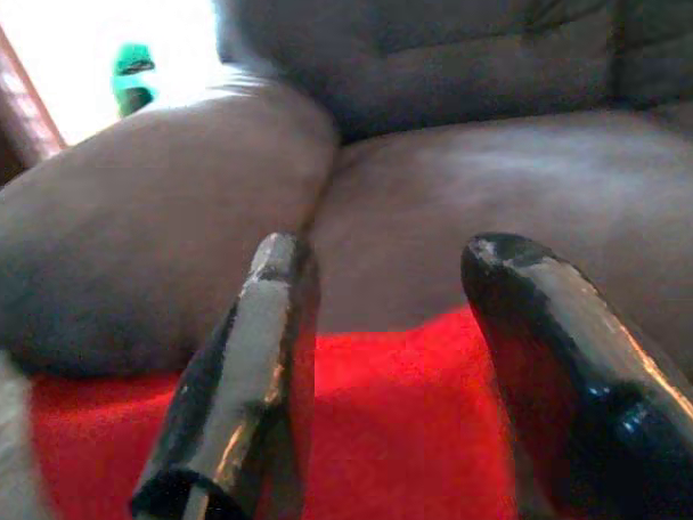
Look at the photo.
**Question:** Depth check: which is nearer the camera, the spot at pixel [373, 487] or the spot at pixel [186, 127]?
**Answer:** The spot at pixel [373, 487], it seems.

**Question:** Guess how far the spot at pixel [439, 444] is from the lens. Roughly is fine.
**Answer:** Roughly 28 cm from the viewpoint.

**Question:** Of the spot at pixel [37, 429] and the spot at pixel [670, 186], is the latter farther from the camera?
**Answer:** Yes

**Question:** Given the spot at pixel [492, 216] and the spot at pixel [522, 277], return the one closer to the camera.
**Answer:** The spot at pixel [522, 277] is closer to the camera.

**Question:** Measure the straight-line distance from the spot at pixel [186, 127] to the spot at pixel [522, 277]. Roughly is fine.
**Answer:** 49 cm or so.

